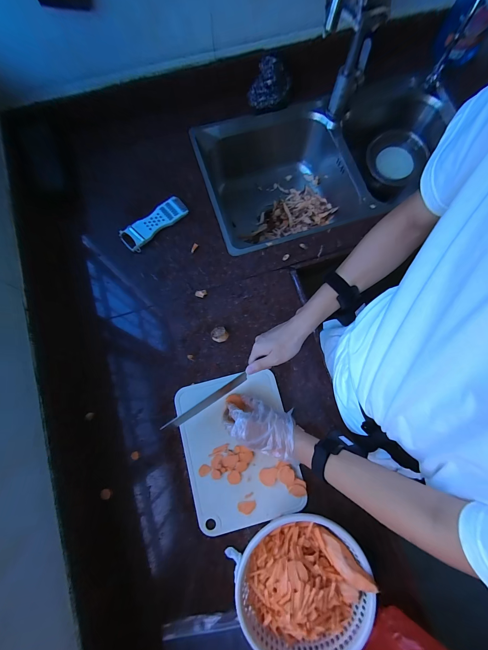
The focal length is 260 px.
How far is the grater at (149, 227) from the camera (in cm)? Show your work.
Edges: (124, 244), (184, 204)
Physical size ~ 17.2 cm
Size in the image = sqrt((184 - 124)**2 + (244 - 204)**2) = 72 px
Depth = focal length * physical size / size in the image = 260 * 17.2 / 72 = 62.1 cm
